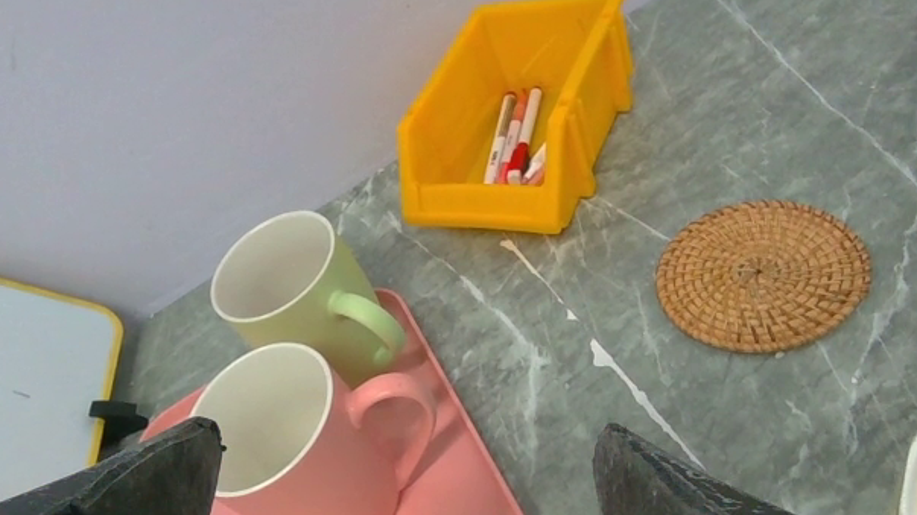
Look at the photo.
<question>On a centred gripper, which side is a bumper pad against the pink cup at (x=309, y=480) least needed, left or right?</question>
<answer>right</answer>
<question>To move the pink cup at (x=309, y=480) farther from the frame's centre, would a left or right pan of the camera help?</question>
<answer>right</answer>
